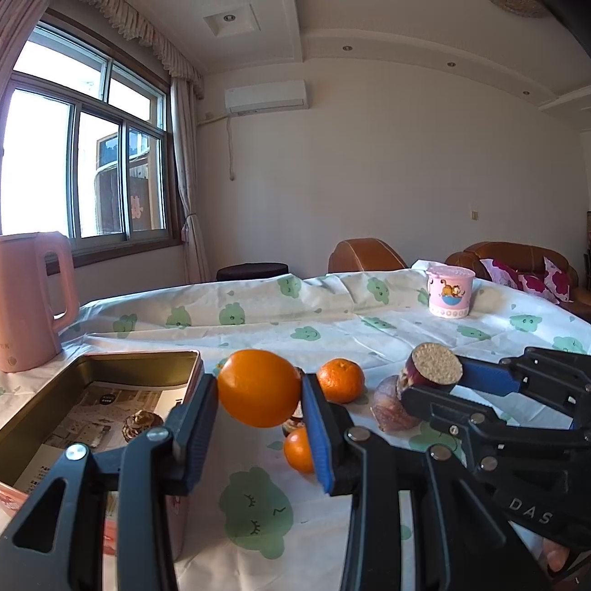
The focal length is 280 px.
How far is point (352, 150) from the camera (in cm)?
217.2
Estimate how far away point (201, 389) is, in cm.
10.4
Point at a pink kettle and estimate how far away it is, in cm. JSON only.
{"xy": [22, 327], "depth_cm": 31.7}
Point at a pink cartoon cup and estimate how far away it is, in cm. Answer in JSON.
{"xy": [449, 284], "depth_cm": 40.7}
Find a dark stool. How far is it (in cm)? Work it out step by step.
Pixel: (249, 269)
Opposite edges: (217, 273), (288, 268)
Size in the image = √((288 − 217)² + (273 − 268)²) = 71 px
True size ≈ 57.1 cm
Distance from the camera = focal length × true size / size in the image = 280 × 57.1 / 71 = 225.2 cm
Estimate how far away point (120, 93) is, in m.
1.480
